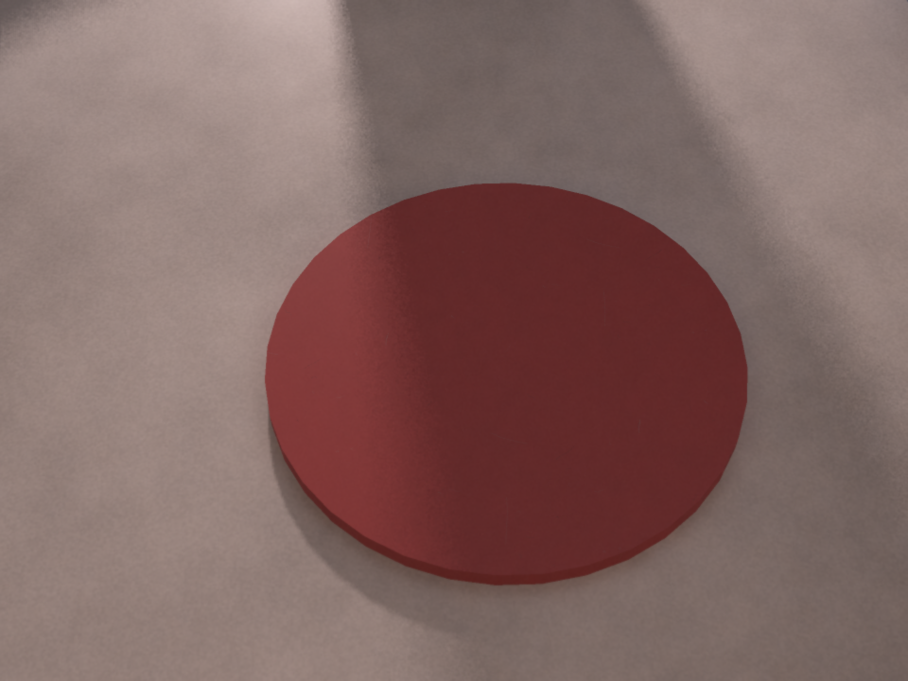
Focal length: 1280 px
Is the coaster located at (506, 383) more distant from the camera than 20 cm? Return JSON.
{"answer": true}
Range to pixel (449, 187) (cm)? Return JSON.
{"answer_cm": 28.7}
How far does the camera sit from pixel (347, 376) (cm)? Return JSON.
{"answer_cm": 25.1}
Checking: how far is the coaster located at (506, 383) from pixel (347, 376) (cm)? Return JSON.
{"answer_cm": 3.1}
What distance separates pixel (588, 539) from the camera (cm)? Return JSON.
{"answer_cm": 22.9}
